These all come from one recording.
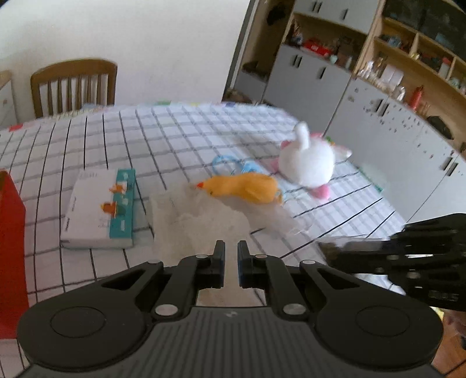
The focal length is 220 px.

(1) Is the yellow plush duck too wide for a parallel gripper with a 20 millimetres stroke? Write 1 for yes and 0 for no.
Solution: 1
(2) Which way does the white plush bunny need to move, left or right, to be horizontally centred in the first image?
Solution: left
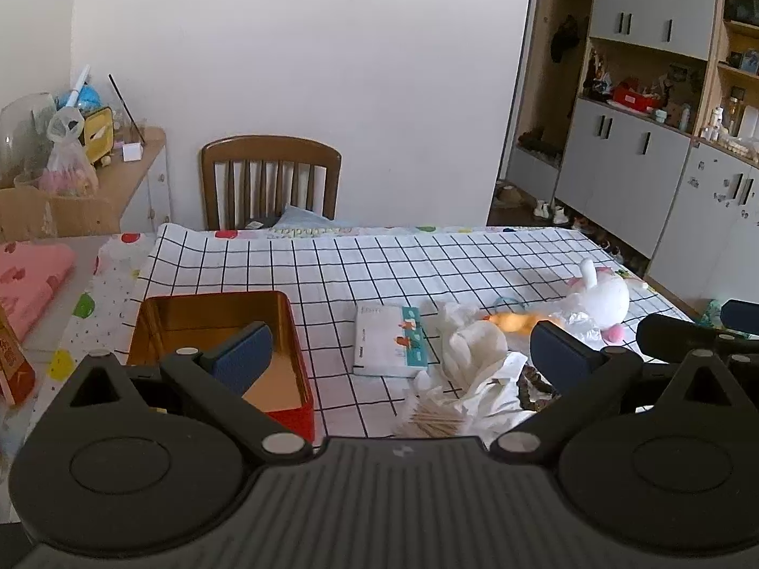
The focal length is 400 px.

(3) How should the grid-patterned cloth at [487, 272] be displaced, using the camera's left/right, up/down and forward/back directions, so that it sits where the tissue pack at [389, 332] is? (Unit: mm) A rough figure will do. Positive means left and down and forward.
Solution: [164, 51, -204]
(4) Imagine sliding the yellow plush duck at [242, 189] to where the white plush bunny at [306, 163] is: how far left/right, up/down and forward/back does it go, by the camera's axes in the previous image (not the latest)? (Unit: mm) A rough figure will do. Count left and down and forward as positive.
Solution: [-106, -43, 53]
